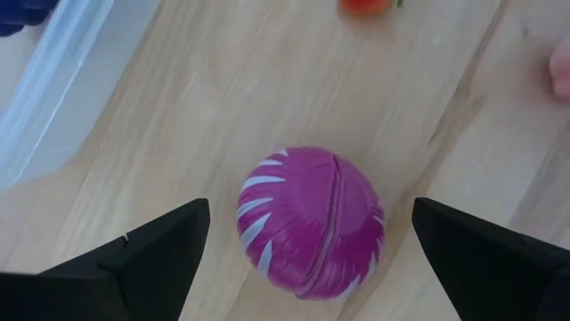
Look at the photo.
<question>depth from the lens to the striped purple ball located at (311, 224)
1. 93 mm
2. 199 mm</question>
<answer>1</answer>
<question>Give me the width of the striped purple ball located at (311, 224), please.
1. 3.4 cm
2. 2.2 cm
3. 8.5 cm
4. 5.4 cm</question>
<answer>4</answer>
